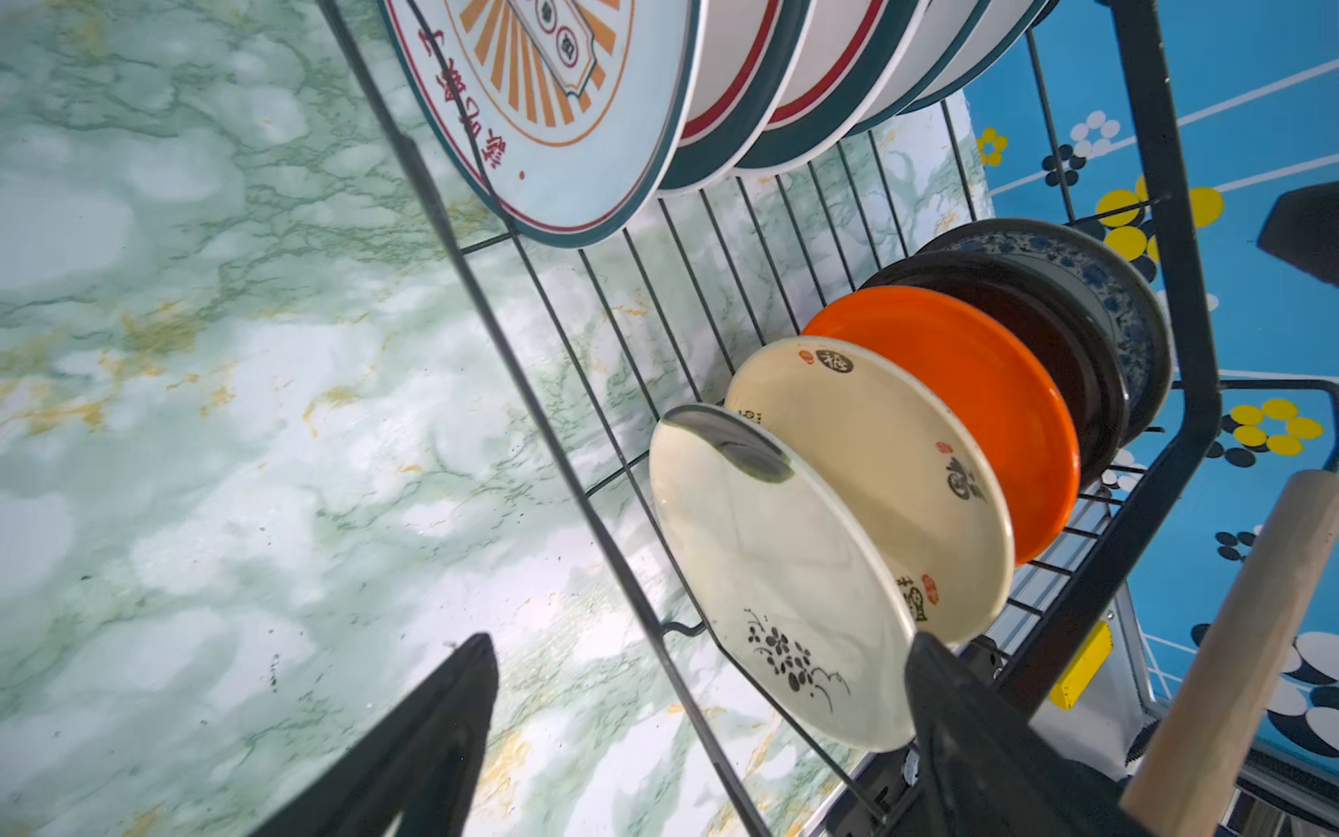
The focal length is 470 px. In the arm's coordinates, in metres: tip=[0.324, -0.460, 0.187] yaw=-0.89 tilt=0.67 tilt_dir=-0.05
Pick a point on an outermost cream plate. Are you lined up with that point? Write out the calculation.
Outermost cream plate: at (774, 572)
Where the gripper would land, going straight down: (540, 502)
Error right in the image ~ 0.076 m
Error up in the image ~ -0.017 m
Image right, in the arm's axes = (cos(yaw), sin(yaw)) = (cos(-0.89), sin(-0.89)) = (0.629, -0.777)
Image up, in the arm's axes = (-sin(yaw), cos(yaw)) = (0.777, 0.629)
Move = error right * image right + error up * image up = 0.076 * (0.629, -0.777) + (-0.017) * (0.777, 0.629) = (0.035, -0.070) m
Goal = tip + move = (0.324, -0.460) + (0.035, -0.070) = (0.359, -0.530) m
Length of the move = sqrt(0.035**2 + (-0.070)**2) = 0.078 m
Lined up (within 0.02 m)? 0.078 >= 0.02, so no
